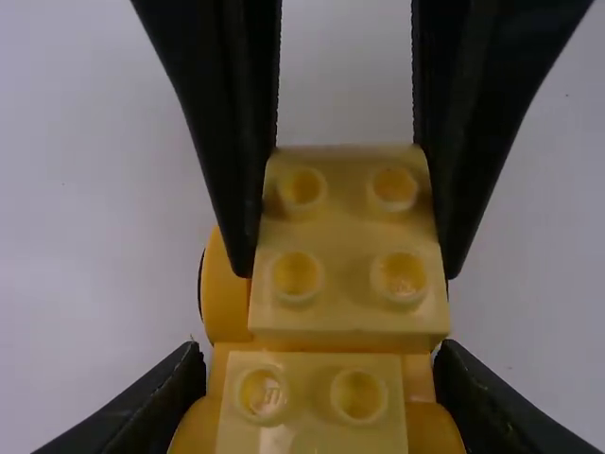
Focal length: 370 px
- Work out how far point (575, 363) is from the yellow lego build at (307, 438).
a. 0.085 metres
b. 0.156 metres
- a
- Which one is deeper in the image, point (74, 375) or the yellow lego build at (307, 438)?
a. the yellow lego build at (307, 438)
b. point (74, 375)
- b
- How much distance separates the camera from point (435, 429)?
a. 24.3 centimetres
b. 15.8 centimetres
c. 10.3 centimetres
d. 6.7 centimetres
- d
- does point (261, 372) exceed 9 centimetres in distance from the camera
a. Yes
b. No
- b
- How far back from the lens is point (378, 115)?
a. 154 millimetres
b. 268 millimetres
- a
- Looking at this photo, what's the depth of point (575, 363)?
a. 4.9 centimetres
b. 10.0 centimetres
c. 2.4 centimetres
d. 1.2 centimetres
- b
